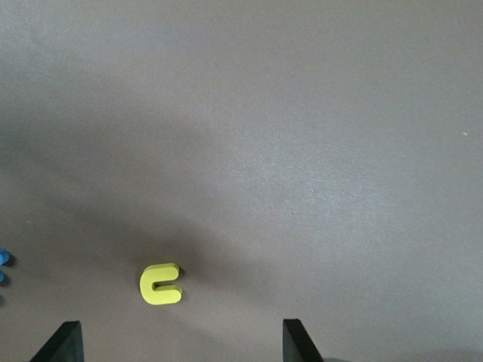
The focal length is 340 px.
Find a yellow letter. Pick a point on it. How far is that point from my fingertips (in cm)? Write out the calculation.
Where the fingertips would meet: pixel (183, 324), depth ≈ 16.4 cm
Yellow letter: pixel (161, 283), depth ≈ 21.2 cm
Forward = object depth − fingertip depth = 21.2 − 16.4 = 4.8 cm
Right of the fingertips ≈ -1.7 cm
Down from the fingertips ≈ -0.8 cm
Distance = √(forward² + right² + down²) = √(4.8² + (-1.7)² + (-0.8)²) = 5.2 cm
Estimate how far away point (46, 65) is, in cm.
19.2
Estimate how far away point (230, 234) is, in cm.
21.0
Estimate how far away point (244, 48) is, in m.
0.195
